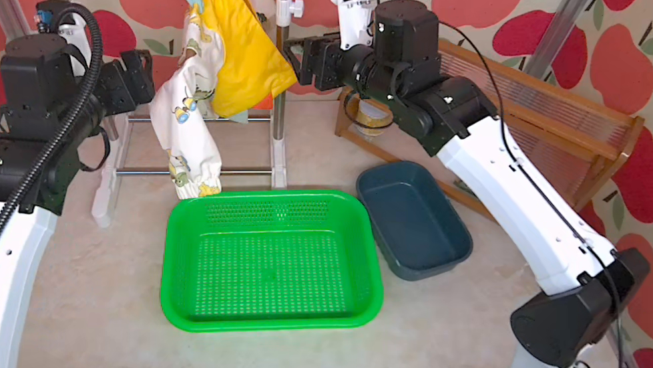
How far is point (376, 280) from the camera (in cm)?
84.2
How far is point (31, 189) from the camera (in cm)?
42.8
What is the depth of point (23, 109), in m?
0.465
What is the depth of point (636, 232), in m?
0.877
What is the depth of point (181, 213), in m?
0.917
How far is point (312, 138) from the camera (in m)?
1.163
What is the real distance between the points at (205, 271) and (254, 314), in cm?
12.7
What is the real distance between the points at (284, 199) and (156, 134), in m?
0.310
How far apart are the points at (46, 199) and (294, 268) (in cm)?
59.6
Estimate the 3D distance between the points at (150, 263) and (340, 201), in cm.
38.8
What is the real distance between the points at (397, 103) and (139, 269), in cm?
62.2
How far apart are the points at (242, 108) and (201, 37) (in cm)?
21.7
